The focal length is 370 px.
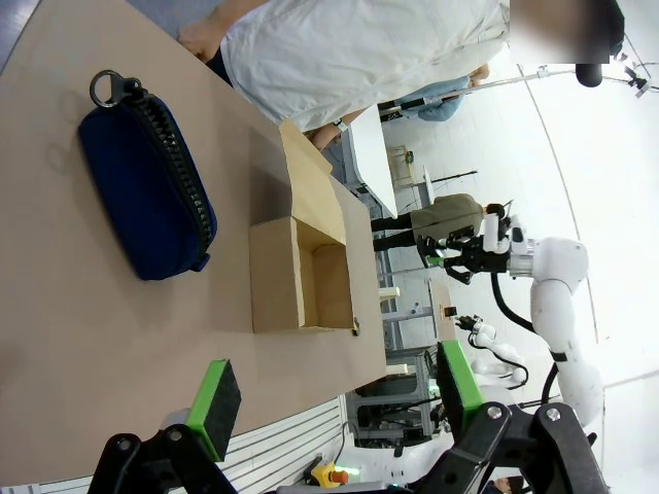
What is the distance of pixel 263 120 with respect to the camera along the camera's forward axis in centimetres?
73.4

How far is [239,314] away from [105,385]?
0.262 m

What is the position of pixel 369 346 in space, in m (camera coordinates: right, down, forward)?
(0.115, 0.279, 1.083)

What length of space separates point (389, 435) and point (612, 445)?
2805mm

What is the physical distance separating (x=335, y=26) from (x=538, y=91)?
4603mm

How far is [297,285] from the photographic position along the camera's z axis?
0.567 meters

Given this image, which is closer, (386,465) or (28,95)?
(28,95)

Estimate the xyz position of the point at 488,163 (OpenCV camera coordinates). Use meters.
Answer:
(1.933, -1.091, 4.204)

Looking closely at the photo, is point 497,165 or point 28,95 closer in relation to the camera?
point 28,95

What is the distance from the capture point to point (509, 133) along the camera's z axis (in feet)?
13.582

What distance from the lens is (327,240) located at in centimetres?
76.1

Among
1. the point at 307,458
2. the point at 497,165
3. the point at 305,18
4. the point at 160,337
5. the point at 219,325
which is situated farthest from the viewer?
the point at 497,165

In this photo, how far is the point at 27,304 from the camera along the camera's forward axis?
0.256 m

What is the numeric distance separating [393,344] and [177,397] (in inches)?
157.20

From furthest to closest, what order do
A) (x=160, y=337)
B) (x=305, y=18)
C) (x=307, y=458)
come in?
(x=307, y=458), (x=305, y=18), (x=160, y=337)

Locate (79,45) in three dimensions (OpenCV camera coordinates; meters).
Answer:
(-0.300, -0.248, 0.325)

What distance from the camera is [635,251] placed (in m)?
3.197

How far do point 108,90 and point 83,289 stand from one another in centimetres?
24.3

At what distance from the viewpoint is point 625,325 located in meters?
3.132

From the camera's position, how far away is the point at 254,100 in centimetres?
80.6

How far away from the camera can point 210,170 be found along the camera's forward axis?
55.1 centimetres

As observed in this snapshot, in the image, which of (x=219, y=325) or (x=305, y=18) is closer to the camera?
(x=219, y=325)

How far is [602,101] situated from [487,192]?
6.861 ft
